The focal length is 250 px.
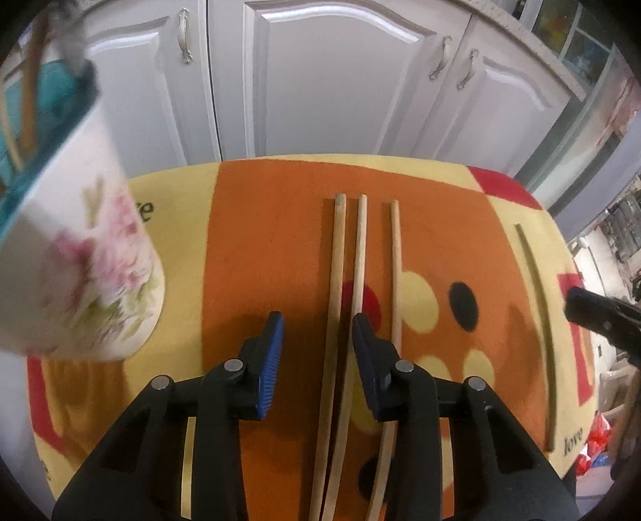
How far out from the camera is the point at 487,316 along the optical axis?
0.150 metres

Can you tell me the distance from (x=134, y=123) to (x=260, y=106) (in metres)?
0.274

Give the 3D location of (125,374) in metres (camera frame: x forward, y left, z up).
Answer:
(0.102, 0.114, -0.066)

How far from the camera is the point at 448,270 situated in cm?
16.3

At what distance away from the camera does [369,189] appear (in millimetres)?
188

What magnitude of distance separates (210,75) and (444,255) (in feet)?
1.497

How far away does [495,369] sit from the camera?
131 mm

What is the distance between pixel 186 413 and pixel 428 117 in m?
0.603

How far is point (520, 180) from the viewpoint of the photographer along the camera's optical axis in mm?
614

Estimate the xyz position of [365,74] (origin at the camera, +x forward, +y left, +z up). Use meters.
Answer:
(0.351, -0.089, 0.344)

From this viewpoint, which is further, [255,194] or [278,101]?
[278,101]

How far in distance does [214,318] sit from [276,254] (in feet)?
0.178

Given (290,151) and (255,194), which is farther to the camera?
(290,151)

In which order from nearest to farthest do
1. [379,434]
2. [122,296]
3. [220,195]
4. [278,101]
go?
1. [122,296]
2. [379,434]
3. [220,195]
4. [278,101]

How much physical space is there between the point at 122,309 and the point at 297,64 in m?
0.439

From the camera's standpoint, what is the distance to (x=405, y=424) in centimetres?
5.5

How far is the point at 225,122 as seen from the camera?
1.352 ft

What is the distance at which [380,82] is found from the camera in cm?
36.6

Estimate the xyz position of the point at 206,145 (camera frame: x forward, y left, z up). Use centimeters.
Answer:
(45.2, 23.8, 25.1)

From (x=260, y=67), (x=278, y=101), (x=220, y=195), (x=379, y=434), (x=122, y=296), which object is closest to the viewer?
(x=122, y=296)

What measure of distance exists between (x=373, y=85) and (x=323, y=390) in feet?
1.602

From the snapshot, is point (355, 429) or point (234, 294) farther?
point (234, 294)

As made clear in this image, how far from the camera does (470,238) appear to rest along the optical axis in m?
0.181
